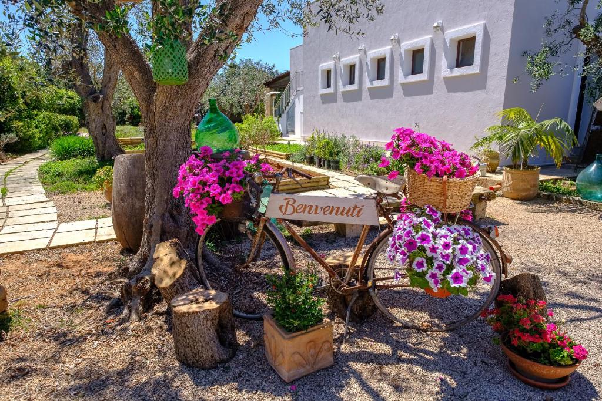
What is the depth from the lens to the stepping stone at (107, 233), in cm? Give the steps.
Edge pixels: (96, 237), (116, 237)
Physical size across the view ≈ 26.5 cm
Size in the image = 116 - 96 = 20 px
Focal length ≈ 380 px
Depth = focal length × physical size / size in the image = 380 × 26.5 / 20 = 503.5 cm
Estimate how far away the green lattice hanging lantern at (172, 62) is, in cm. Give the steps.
Edge pixels: (170, 39), (170, 85)
Physical size across the view ≈ 33.3 cm
Size in the image = 85 - 39 = 46 px
Depth = focal length × physical size / size in the image = 380 × 33.3 / 46 = 275.1 cm
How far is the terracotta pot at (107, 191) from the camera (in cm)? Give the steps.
Edge pixels: (108, 180), (108, 202)
Physical size across the view ≈ 37.3 cm
Size in the image = 202 - 180 = 22 px
Depth = focal length × physical size / size in the image = 380 × 37.3 / 22 = 644.3 cm
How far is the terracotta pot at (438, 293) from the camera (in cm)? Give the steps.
Edge pixels: (425, 292), (451, 293)
Physical size across the view ≈ 15.6 cm
Size in the image = √((451 - 425)² + (293 - 292)²) = 26 px
Depth = focal length × physical size / size in the image = 380 × 15.6 / 26 = 228.0 cm
